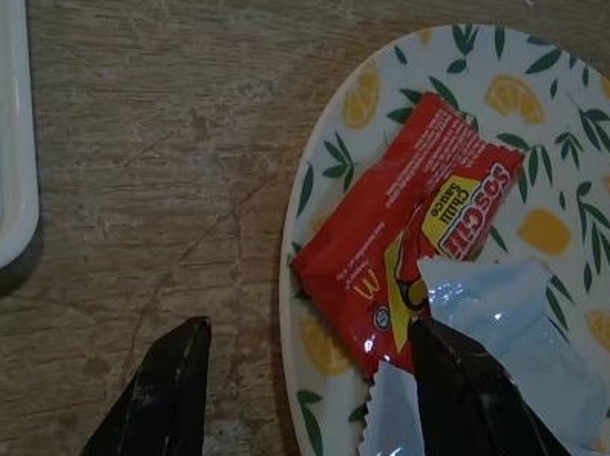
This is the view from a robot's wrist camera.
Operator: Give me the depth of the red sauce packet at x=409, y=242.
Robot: ~0.161 m
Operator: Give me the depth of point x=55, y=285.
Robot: ~0.124 m
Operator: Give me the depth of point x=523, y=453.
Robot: ~0.074 m
